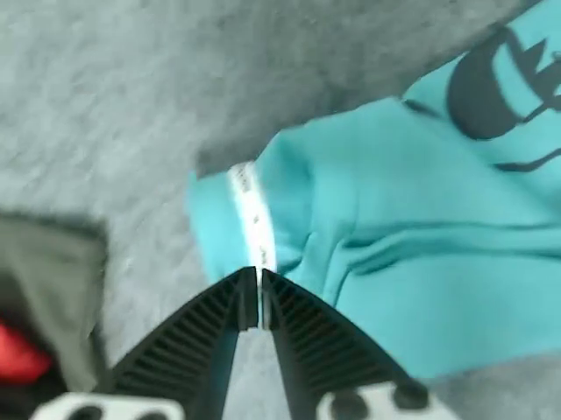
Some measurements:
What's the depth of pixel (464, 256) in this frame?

Approximately 17.6 cm.

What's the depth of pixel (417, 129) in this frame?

Approximately 16.2 cm.

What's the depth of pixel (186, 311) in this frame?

Approximately 10.6 cm.

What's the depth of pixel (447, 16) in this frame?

Approximately 15.3 cm.

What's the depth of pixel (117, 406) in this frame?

Approximately 7.1 cm.

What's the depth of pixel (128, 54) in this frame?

Approximately 15.9 cm.

